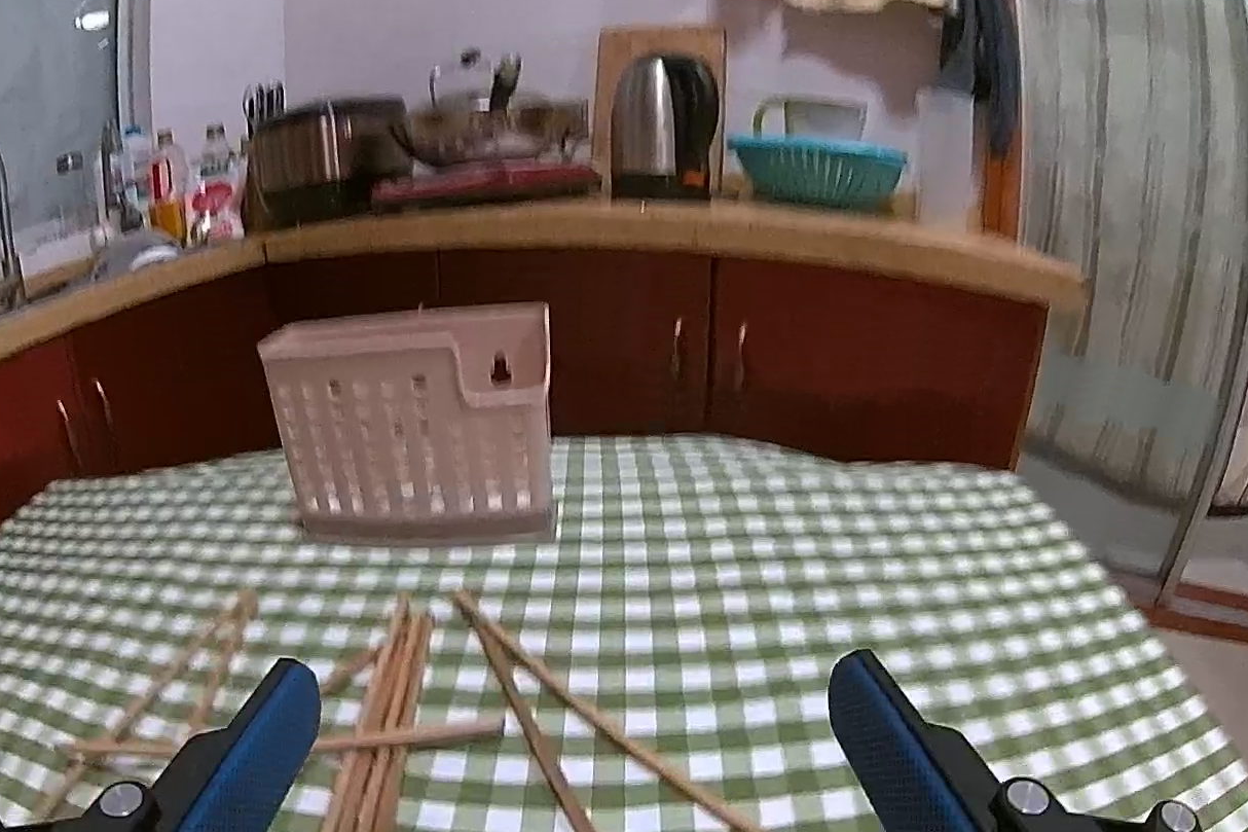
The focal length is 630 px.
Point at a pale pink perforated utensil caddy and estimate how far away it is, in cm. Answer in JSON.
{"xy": [414, 420], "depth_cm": 37.7}
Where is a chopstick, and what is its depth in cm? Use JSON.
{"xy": [535, 665], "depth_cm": 31.7}
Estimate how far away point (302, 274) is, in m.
0.888
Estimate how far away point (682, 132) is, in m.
0.763
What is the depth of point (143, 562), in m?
0.411
